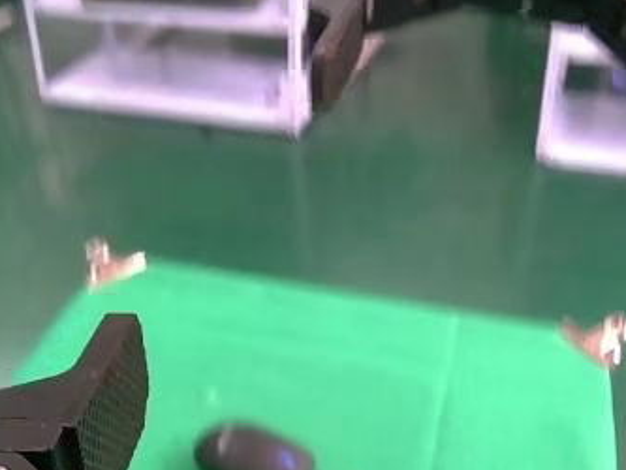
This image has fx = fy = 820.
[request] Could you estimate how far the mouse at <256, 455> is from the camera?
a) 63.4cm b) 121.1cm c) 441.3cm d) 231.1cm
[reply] a
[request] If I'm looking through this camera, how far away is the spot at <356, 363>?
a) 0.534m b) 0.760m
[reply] b
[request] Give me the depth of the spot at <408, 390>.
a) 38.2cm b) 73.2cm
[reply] b
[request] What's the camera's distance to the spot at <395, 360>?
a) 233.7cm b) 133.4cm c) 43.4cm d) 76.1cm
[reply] d
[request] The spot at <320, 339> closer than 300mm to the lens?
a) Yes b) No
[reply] b
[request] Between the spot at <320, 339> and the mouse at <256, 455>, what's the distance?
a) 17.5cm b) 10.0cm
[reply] a
